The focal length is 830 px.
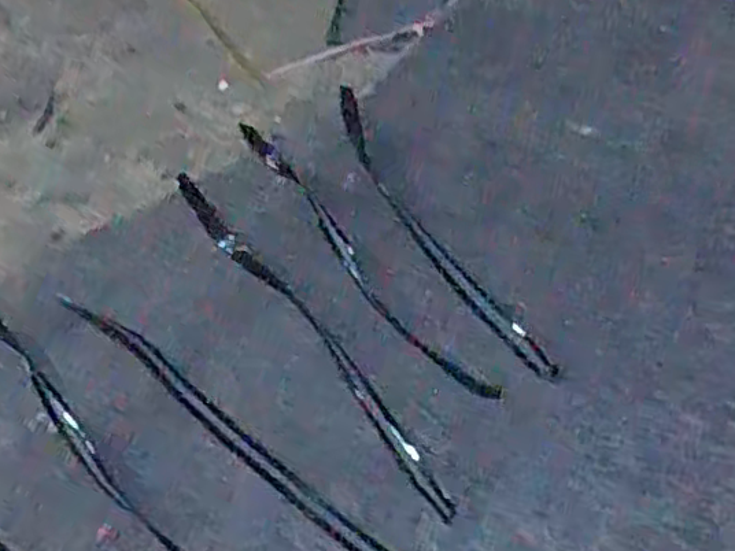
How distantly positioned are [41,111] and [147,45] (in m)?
0.16

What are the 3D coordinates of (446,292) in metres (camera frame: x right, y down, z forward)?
(0.071, 0.015, 0.747)

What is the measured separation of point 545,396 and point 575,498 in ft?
0.29

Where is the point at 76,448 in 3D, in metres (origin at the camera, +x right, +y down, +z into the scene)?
(-0.237, 0.141, 0.671)

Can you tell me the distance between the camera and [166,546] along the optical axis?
61.4cm

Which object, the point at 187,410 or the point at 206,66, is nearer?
the point at 187,410

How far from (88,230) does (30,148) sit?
18.4 centimetres

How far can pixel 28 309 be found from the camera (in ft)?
2.67

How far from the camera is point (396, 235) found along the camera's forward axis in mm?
798

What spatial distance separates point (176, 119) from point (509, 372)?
0.53 m

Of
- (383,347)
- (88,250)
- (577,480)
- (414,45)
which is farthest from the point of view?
(414,45)

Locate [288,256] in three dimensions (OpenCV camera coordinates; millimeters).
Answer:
(-77, -18, 803)

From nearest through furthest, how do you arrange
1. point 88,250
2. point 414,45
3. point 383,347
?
point 383,347 < point 88,250 < point 414,45

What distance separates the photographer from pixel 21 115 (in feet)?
3.39

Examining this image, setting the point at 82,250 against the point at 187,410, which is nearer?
the point at 187,410

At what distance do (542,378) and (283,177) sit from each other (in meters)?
0.34

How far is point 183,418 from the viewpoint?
0.68m

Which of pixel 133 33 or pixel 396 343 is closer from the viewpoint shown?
pixel 396 343

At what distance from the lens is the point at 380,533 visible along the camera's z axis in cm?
61.2

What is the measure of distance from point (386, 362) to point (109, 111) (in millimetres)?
529

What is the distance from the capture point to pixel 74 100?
1029mm

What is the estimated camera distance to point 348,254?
77.6cm

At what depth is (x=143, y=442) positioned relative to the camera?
0.67 metres
